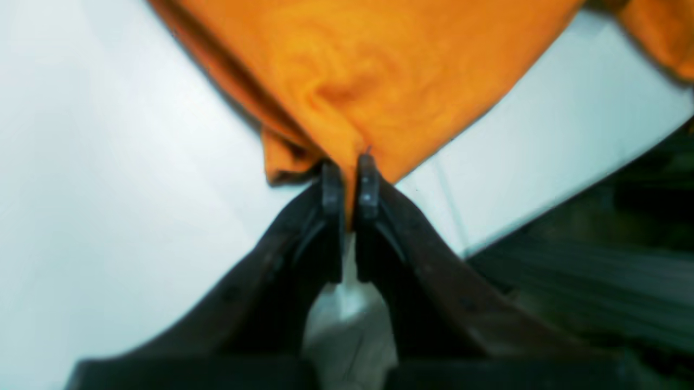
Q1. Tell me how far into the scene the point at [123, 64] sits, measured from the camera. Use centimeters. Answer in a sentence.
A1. Its depth is about 10.5 cm.

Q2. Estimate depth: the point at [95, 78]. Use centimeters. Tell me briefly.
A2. Maybe 10.2 cm.

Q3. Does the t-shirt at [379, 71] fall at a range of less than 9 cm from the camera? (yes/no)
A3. No.

